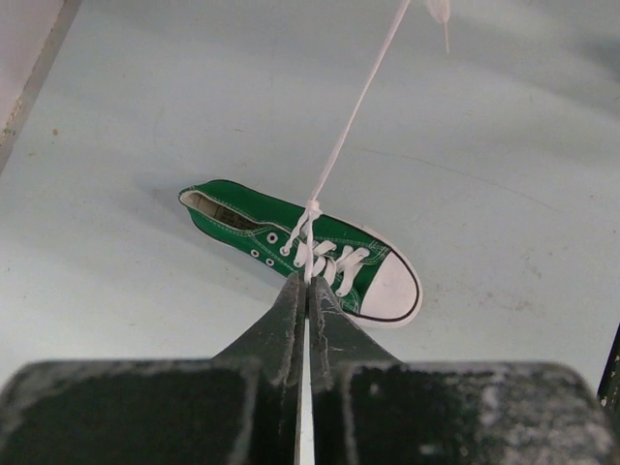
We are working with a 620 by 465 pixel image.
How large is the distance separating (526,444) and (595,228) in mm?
520

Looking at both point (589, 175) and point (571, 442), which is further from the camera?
point (589, 175)

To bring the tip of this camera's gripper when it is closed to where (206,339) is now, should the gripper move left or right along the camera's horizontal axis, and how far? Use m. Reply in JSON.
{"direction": "left", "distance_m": 0.111}

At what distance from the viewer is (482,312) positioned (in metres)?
0.449

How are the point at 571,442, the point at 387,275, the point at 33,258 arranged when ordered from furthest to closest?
1. the point at 33,258
2. the point at 387,275
3. the point at 571,442

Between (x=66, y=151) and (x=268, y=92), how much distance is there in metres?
0.243

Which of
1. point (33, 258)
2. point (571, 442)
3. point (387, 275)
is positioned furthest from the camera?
point (33, 258)

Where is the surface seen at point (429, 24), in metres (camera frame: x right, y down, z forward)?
(0.140, -0.243, 0.482)

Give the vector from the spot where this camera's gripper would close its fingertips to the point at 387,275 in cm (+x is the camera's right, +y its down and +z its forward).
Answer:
(8.1, 2.7, 28.6)

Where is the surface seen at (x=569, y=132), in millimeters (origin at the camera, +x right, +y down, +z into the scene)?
(294, -114, 465)

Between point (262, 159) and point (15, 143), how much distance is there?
0.946ft

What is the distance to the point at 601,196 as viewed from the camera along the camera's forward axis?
0.457 meters

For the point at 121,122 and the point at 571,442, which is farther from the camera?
the point at 121,122

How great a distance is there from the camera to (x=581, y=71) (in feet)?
1.546

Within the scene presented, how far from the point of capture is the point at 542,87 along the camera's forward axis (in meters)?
0.471

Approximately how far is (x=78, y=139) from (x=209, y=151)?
0.154m

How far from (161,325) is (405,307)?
266 mm

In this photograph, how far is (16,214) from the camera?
47.5cm

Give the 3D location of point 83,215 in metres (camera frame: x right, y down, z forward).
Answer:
(-0.256, -0.019, 0.472)

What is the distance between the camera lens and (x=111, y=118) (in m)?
0.482

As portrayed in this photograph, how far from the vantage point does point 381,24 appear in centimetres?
48.4

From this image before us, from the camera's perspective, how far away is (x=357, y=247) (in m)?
0.418

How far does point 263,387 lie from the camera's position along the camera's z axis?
0.040 m

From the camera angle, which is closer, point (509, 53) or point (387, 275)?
point (387, 275)

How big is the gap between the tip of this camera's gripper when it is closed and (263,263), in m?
0.290

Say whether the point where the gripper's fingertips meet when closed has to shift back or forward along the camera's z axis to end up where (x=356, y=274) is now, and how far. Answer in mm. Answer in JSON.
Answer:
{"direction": "forward", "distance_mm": 265}

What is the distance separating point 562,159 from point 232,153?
37.2 centimetres
